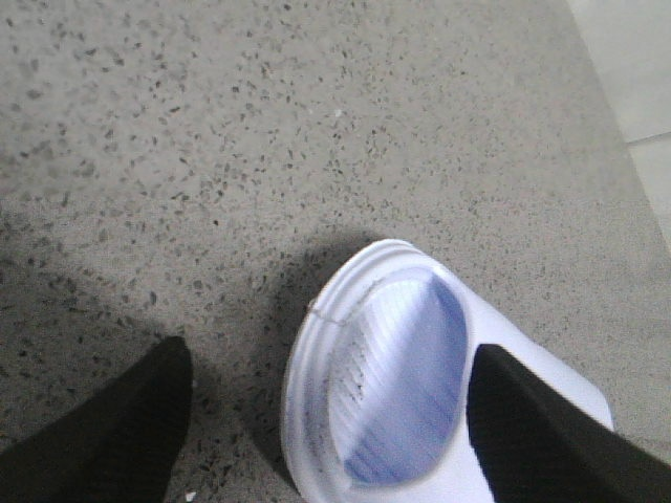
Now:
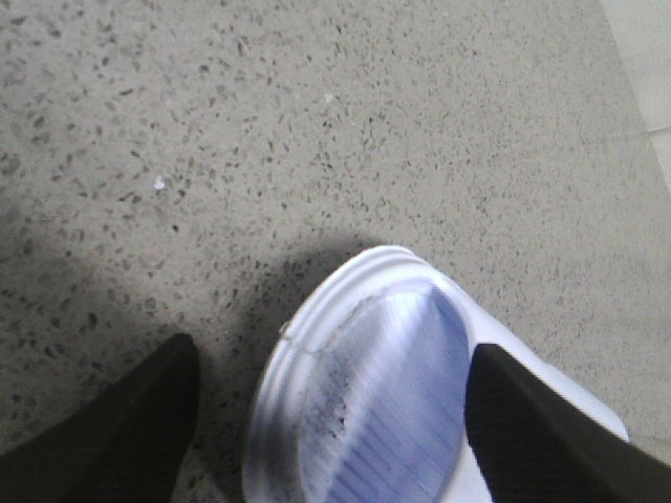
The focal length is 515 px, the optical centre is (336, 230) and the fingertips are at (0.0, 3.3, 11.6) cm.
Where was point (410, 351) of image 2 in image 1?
[414, 331]
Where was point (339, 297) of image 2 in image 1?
[356, 278]
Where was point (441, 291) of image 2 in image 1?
[441, 279]
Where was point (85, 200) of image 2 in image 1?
[145, 198]
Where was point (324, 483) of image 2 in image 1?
[347, 438]
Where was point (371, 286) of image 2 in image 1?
[382, 270]
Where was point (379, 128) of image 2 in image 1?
[381, 139]
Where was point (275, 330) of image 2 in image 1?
[300, 310]
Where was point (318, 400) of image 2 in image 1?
[341, 365]
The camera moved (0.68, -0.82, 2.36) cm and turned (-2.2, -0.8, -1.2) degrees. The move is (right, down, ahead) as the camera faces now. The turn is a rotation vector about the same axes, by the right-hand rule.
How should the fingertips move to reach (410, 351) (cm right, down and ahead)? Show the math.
In image 1: (414, 331)
Lens distortion: small
With the camera's turn undone = (414, 331) rotated by (2.2, 0.8, 1.2) degrees = (419, 312)
Parallax in y = 312 − 351 = -39 px
Pixels from centre = 312 − 230 = 82 px
Depth = (focal length × move down − pixels from centre × move ahead) ÷ parallax = (515 × (-0.82) − 82 × 2.36) ÷ (-39) = (-422.3 − 193.52) ÷ (-39) = -615.82 ÷ (-39) = 15.8 cm
Right of the camera = (x − centre x) × depth ÷ focal length = (410 − 336) × 15.8 ÷ 515 = 2.3 cm
Down from the camera = (y − centre y) × depth ÷ focal length = (351 − 230) × 15.8 ÷ 515 = 3.7 cm
From the fingertips = (right, down, depth) − fingertips = (2.3, 3.7, 15.8) − (0.0, 3.3, 11.6) = (2.3, 0.4, 4.2) cm
Would closing now pinch that exact spot? no
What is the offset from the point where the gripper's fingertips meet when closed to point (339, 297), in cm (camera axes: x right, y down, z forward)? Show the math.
In image 1: (356, 278)
Lens distortion: small
With the camera's turn undone = (356, 278) rotated by (2.2, 0.8, 1.2) degrees = (362, 259)
Parallax in y = 259 − 297 = -38 px
Pixels from centre = 259 − 230 = 29 px
Depth = (focal length × move down − pixels from centre × move ahead) ÷ parallax = (515 × (-0.82) − 29 × 2.36) ÷ (-38) = (-422.3 − 68.44) ÷ (-38) = -490.74 ÷ (-38) = 12.9 cm
Right of the camera = (x − centre x) × depth ÷ focal length = (339 − 336) × 12.9 ÷ 515 = 0.1 cm
Down from the camera = (y − centre y) × depth ÷ focal length = (297 − 230) × 12.9 ÷ 515 = 1.7 cm
From the fingertips = (right, down, depth) − fingertips = (0.1, 1.7, 12.9) − (0.0, 3.3, 11.6) = (0.1, -1.6, 1.3) cm
Would closing now pinch that exact spot? no
